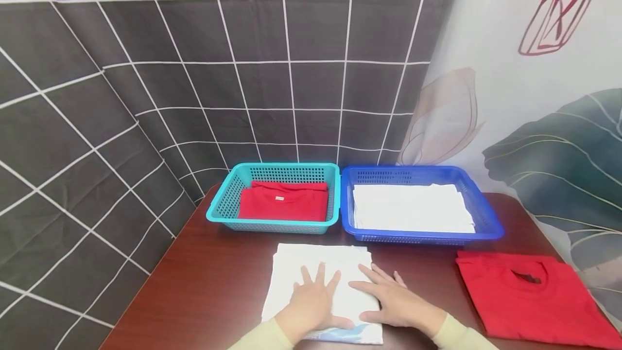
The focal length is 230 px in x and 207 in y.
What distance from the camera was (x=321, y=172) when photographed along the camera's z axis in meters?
0.741

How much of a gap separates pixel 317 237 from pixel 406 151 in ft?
1.236

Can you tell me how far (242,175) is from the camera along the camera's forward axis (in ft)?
2.466

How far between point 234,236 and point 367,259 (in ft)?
1.184

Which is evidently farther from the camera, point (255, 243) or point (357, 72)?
point (255, 243)

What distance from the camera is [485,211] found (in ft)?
1.773

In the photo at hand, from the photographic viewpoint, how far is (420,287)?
1.674 ft

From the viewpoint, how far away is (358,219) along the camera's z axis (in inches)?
24.81

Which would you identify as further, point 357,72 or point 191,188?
point 191,188

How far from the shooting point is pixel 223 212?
65.0 cm

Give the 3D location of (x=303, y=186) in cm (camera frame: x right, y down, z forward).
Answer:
(-1.3, 4.4, 76.5)

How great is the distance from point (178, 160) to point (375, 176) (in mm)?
620

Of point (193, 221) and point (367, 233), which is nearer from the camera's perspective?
point (367, 233)

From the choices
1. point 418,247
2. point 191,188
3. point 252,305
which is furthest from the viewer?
point 191,188

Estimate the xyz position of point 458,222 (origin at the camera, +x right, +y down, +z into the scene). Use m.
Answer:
(0.367, 0.129, 0.555)

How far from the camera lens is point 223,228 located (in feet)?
2.166

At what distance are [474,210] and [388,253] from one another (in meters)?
0.244

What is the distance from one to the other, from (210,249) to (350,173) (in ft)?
1.510

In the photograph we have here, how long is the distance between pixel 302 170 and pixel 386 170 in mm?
265

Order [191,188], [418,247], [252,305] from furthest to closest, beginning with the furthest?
[191,188] → [418,247] → [252,305]

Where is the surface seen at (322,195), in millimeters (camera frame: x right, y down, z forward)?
(48, 74, 727)

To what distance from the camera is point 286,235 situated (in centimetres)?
63.6

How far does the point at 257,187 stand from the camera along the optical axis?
0.775 metres
